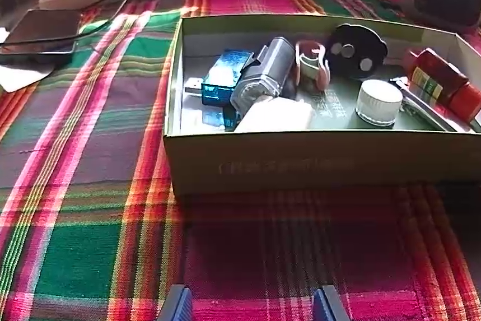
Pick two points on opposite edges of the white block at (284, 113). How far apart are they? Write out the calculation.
True span ≈ 3.6 cm
Edge pixels: (245, 115), (315, 113)
Span in the image = √((315 − 245)² + (115 − 113)²) = 70 px
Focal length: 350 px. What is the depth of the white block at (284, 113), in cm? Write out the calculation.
Distance from the camera = focal length × true span ÷ span in the image = 350 × 3.6 ÷ 70 = 18.0 cm
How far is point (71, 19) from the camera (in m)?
0.31
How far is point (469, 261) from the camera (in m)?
0.14
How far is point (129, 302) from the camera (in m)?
0.12
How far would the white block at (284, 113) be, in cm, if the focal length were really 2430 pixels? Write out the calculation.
Distance from the camera = focal length × true span ÷ span in the image = 2430 × 3.6 ÷ 70 = 125.0 cm
